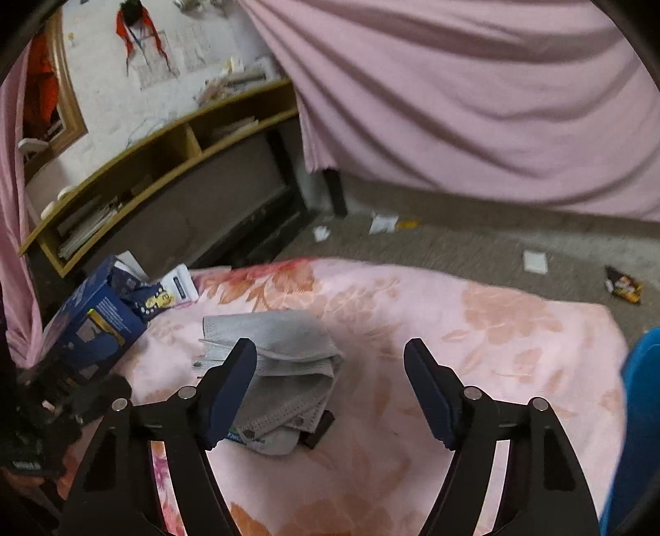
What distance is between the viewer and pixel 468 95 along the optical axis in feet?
1.67

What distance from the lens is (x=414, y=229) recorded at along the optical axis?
40.05 inches

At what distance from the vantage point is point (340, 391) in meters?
0.15

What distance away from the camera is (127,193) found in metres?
0.57

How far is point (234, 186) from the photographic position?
3.598 ft

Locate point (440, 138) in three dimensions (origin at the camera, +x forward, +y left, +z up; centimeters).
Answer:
(64.2, -34.7, 41.9)

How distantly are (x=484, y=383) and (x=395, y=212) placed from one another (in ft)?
3.45

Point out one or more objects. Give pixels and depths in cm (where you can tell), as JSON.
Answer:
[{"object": "grey floor", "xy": [474, 243], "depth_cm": 85.7}, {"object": "wooden shelf", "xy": [165, 149], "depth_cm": 67.1}, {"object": "dark snack packet", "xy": [625, 285]}, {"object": "grey crumpled wrapper", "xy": [289, 351], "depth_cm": 14.8}]

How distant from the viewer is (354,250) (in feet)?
3.37

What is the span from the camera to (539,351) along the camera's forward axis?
0.11m

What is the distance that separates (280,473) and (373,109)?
0.88 meters

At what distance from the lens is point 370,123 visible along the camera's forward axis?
0.71 m

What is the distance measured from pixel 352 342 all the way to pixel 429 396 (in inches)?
3.61

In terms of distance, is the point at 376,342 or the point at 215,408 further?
the point at 376,342

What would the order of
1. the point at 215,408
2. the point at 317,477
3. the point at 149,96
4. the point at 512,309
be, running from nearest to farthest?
the point at 215,408
the point at 317,477
the point at 512,309
the point at 149,96

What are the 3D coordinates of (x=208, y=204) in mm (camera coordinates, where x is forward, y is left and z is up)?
(1024, 530, 317)

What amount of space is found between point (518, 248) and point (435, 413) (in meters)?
0.99

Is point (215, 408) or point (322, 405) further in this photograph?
point (322, 405)
